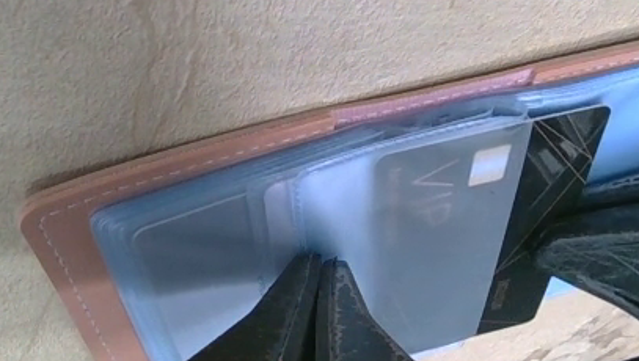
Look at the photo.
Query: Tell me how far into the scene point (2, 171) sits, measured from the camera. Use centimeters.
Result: 11.6
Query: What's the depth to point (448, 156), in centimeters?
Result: 13.9
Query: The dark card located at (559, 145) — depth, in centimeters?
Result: 14.8
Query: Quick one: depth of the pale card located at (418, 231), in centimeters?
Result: 15.4
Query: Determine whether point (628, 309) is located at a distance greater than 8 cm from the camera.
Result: Yes
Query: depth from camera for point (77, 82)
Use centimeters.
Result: 10.7
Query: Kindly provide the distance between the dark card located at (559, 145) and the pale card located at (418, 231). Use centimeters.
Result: 3.7
